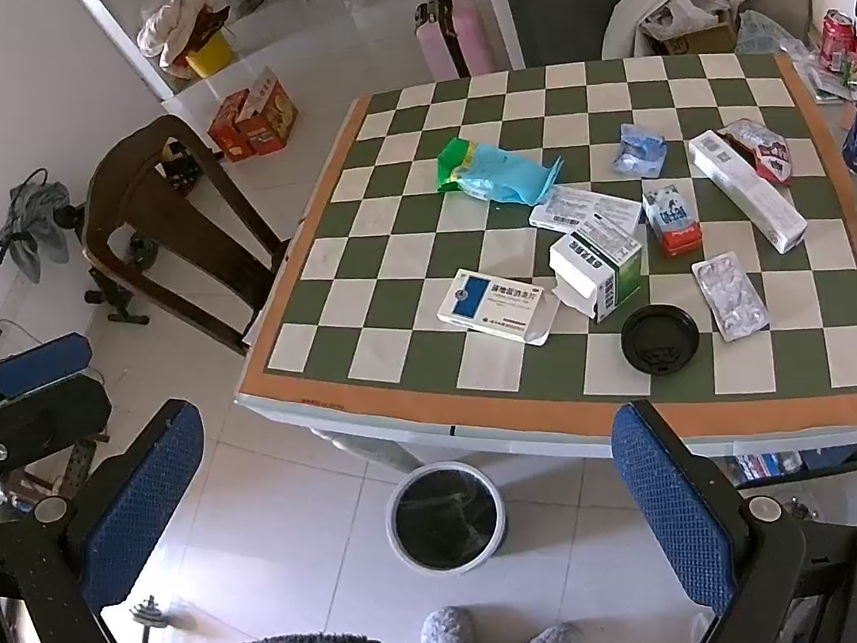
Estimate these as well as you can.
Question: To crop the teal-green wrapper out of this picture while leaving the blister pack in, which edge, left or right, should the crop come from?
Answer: left

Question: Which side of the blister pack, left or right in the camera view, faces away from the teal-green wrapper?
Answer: right

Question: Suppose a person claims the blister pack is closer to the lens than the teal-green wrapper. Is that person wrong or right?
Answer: right

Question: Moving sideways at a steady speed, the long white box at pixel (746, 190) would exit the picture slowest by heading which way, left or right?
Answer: left

